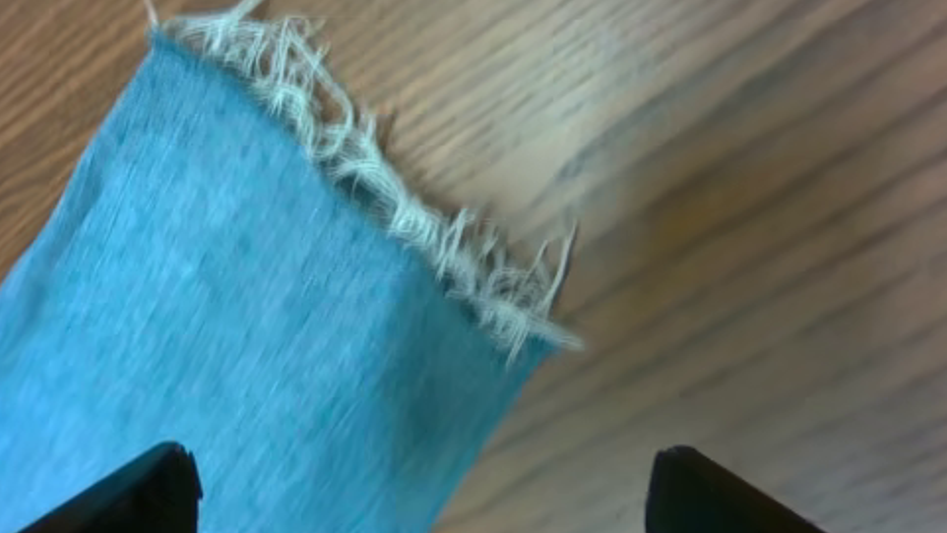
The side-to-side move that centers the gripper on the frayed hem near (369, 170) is 15 millimetres left.
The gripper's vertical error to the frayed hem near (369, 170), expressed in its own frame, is 18 millimetres up.
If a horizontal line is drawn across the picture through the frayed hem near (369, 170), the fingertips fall below it.
